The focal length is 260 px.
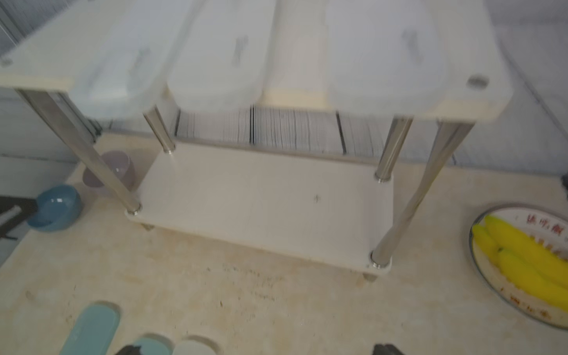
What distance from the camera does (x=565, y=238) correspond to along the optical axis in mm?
476

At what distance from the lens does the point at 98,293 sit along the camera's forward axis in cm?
46.0

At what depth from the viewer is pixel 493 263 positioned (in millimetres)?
438

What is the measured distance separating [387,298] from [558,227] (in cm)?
30.4

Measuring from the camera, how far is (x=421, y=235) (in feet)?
1.639

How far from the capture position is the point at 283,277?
0.467 meters

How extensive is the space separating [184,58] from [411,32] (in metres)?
0.183

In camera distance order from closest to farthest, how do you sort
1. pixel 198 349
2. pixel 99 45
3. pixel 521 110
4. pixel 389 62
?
pixel 389 62
pixel 99 45
pixel 198 349
pixel 521 110

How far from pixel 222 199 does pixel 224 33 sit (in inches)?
11.98

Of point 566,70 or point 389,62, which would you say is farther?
point 566,70

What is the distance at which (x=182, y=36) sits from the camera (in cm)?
26.8

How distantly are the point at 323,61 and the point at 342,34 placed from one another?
0.075ft

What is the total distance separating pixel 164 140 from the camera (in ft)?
1.794

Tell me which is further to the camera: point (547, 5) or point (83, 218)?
point (83, 218)

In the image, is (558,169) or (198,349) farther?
(558,169)

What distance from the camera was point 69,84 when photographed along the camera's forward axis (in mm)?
255

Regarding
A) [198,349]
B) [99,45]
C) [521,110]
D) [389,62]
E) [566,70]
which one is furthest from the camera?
[521,110]

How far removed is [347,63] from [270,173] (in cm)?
34.1

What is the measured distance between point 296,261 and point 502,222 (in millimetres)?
324

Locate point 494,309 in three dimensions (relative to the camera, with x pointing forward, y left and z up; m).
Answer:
(0.426, -0.321, -0.190)

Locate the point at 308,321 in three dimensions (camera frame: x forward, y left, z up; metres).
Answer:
(0.423, -0.038, -0.222)

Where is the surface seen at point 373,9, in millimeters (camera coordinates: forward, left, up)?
(236, -72, 129)

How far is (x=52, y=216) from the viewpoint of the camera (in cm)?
54.2
